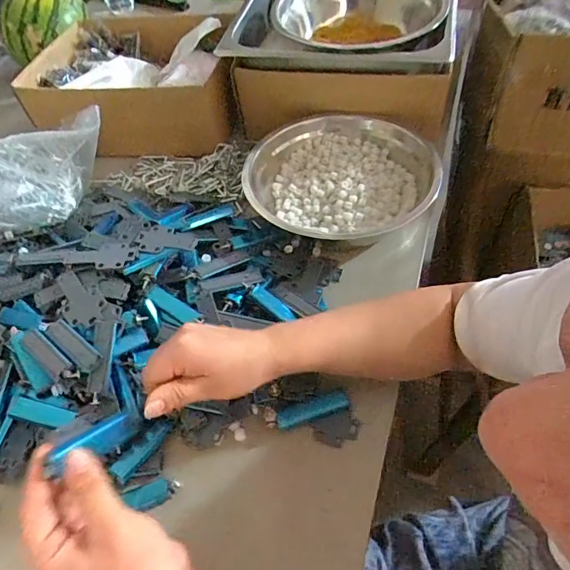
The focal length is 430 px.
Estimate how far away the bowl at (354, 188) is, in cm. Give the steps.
Opposite edges: (245, 159), (437, 195)
Real size: about 27.1 cm
Size in the image = sqrt((437 - 245)^2 + (195 - 159)^2) = 195 px
Distance = focal length * real size / size in the image = 430 * 27.1 / 195 = 59.8 cm
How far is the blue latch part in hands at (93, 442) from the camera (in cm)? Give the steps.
Opposite edges: (43, 464), (143, 419)
Real size: about 8.1 cm
Size in the image = sqrt((143 - 43)^2 + (464 - 419)^2) = 110 px
Distance = focal length * real size / size in the image = 430 * 8.1 / 110 = 31.7 cm
